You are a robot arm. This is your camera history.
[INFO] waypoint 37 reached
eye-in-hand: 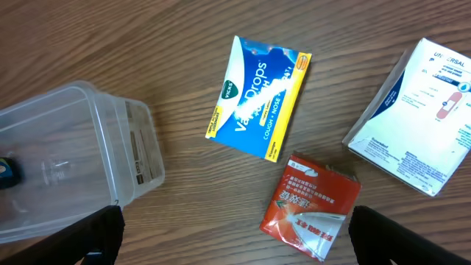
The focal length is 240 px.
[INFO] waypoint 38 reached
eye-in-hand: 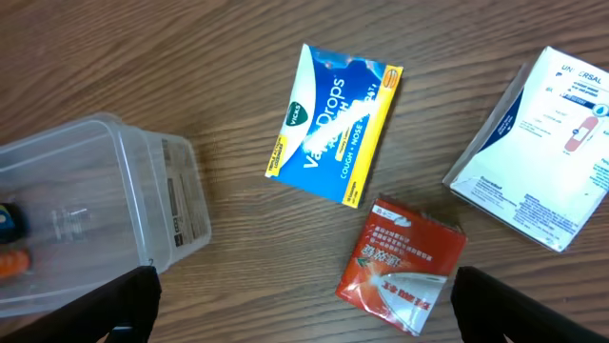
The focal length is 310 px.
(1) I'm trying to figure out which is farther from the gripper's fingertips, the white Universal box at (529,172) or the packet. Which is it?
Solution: the white Universal box
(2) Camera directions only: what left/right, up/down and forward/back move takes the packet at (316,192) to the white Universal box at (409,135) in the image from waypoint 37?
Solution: right 0.069 meters / up 0.056 meters / back 0.029 meters
